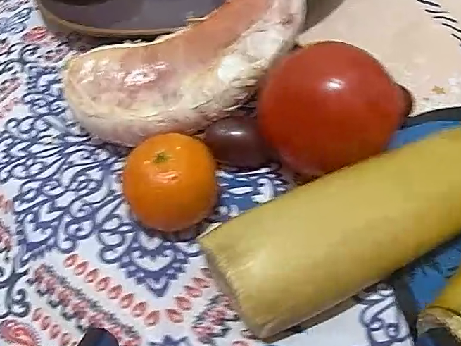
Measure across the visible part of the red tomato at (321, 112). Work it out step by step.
True span ≈ 4.7 cm
Opposite edges: (274, 149), (382, 66)
Span in pixels = √((382 - 274)² + (149 - 66)²) = 136 px
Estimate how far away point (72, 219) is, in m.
0.145
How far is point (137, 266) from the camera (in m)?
0.139
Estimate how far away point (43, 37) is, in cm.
19.3
